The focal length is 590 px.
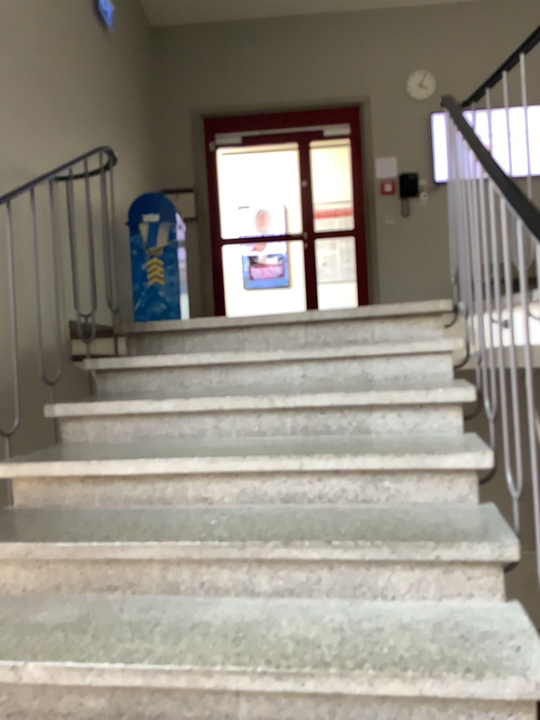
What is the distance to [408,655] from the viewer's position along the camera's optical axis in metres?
1.25

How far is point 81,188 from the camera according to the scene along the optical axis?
11.7ft

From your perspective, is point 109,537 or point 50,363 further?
point 50,363

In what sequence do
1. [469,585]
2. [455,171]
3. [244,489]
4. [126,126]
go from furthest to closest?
[126,126] → [455,171] → [244,489] → [469,585]

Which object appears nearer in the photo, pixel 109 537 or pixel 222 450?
pixel 109 537

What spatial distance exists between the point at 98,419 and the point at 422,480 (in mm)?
1235

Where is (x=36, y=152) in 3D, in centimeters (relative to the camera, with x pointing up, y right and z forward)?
(107, -125, 316)

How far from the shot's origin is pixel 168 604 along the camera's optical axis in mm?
1511

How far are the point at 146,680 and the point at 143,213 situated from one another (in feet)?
12.2

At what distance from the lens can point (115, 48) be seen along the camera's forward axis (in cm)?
459

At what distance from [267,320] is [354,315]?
0.40m

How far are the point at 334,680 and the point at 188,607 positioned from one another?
415 mm

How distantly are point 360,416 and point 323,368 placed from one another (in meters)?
0.35

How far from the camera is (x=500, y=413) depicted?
1734mm

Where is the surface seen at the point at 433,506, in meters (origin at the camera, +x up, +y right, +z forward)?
(-0.43, 0.46, 1.65)

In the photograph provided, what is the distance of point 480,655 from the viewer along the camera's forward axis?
1225 millimetres

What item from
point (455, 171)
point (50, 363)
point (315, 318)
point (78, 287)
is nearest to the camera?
point (455, 171)

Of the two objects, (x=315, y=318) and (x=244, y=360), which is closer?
(x=244, y=360)

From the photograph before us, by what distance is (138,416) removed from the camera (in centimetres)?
224

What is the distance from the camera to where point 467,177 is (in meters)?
2.30

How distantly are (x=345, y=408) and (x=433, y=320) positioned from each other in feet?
2.44

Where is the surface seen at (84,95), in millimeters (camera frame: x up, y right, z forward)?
(1708, -1228, 3922)

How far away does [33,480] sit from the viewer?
6.66ft
